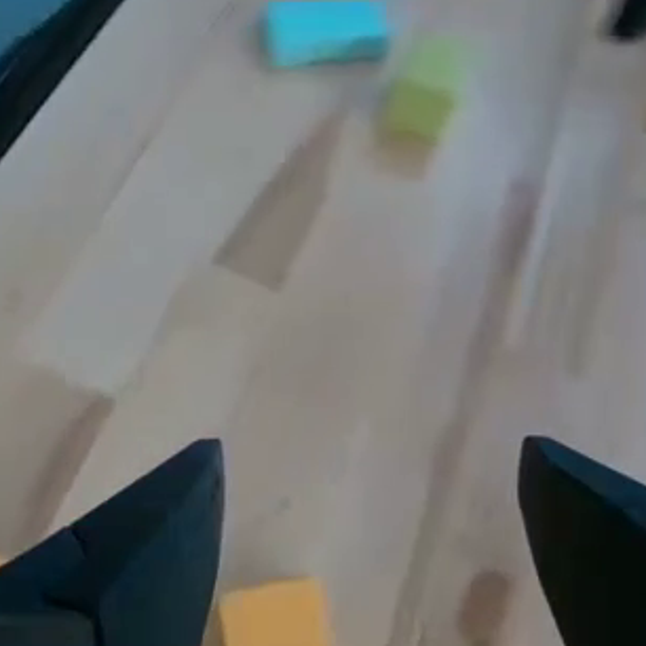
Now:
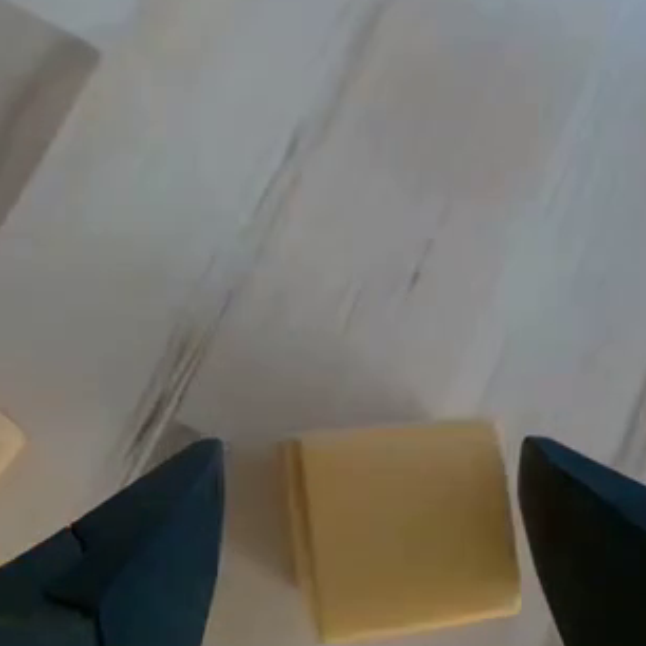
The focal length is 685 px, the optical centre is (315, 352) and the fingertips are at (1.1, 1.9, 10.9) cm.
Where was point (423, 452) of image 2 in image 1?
[280, 593]
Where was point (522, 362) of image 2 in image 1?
[345, 543]
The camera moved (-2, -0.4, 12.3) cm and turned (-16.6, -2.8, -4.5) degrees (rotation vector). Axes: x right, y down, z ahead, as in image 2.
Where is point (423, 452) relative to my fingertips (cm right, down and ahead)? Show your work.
Match in image 1: (280, 593)
Lens distortion: small
Corrected for the turn = (280, 593) rotated by (16.6, 2.8, 4.5) degrees = (305, 383)
Disparity in x = 305 - 423 = -118 px
Pixels from centre = 305 - 315 = -10 px
Depth = (focal length × move right - pixels from centre × move ahead) / disparity = (685 × (-2) - (-10) × 12.3) / (-118) = (-1370 - (-123)) / (-118) = -1247 / (-118) = 10.6 cm
Right of the camera = (x - centre x) × depth / focal length = (423 - 315) × 10.6 / 685 = 1.7 cm
Down from the camera = (y - centre y) × depth / focal length = (452 - 352) × 10.6 / 685 = 1.5 cm
From the fingertips = (right, down, depth) - fingertips = (1.7, 1.5, 10.6) - (1.1, 1.9, 10.9) = (0.6, -0.4, -0.3) cm
Between the fingers? yes
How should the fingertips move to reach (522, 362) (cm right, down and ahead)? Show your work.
Match in image 1: (345, 543)
Lens distortion: small
Corrected for the turn = (345, 543) rotated by (16.6, 2.8, 4.5) degrees = (370, 343)
Disparity in x = 370 - 522 = -152 px
Pixels from centre = 370 - 315 = 55 px
Depth = (focal length × move right - pixels from centre × move ahead) / disparity = (685 × (-2) - 55 × 12.3) / (-152) = (-1370 - 676.5) / (-152) = -2046.5 / (-152) = 13.5 cm
Right of the camera = (x - centre x) × depth / focal length = (522 - 315) × 13.5 / 685 = 4.1 cm
Down from the camera = (y - centre y) × depth / focal length = (362 - 352) × 13.5 / 685 = 0.2 cm
From the fingertips = (right, down, depth) - fingertips = (4.1, 0.2, 13.5) - (1.1, 1.9, 10.9) = (3.0, -1.7, 2.6) cm
Between the fingers? no
